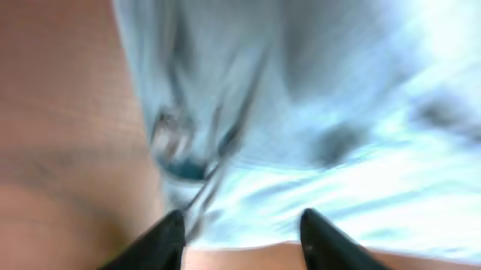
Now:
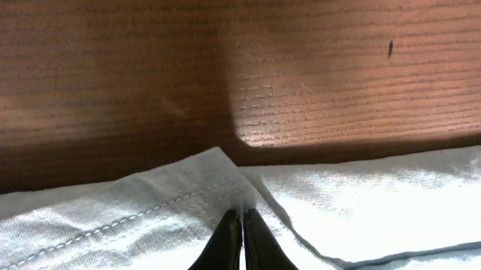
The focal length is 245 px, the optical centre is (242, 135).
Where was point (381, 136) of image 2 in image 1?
out of view
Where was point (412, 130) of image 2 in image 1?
out of view
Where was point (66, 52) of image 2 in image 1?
out of view
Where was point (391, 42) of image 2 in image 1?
out of view
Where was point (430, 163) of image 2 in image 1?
out of view
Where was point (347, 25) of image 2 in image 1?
out of view
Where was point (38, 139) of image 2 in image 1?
out of view
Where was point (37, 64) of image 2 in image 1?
out of view
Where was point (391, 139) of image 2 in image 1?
out of view
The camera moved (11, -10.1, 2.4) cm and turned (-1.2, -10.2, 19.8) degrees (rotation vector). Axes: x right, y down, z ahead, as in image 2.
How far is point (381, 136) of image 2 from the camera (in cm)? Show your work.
In image 1: out of view, so can't triangulate
Estimated depth ~ 11.3 cm
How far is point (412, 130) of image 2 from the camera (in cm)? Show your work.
In image 1: out of view, so can't triangulate
Estimated depth ~ 11.5 cm
